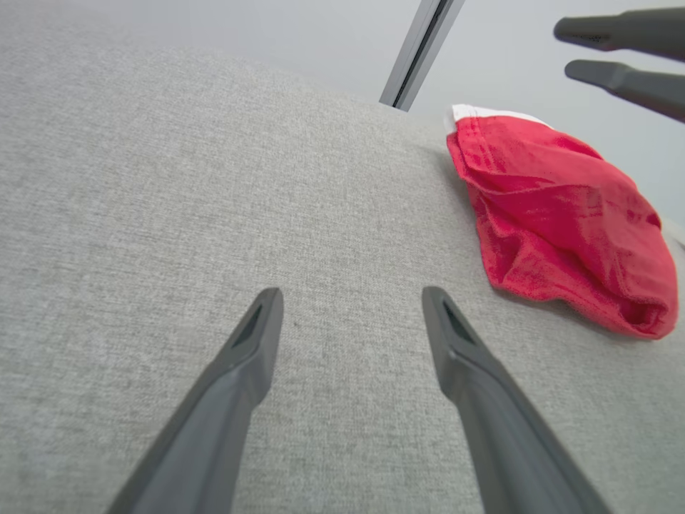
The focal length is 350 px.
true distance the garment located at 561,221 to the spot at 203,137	22.1 centimeters
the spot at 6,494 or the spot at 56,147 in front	The spot at 6,494
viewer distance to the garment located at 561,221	20.8 centimeters
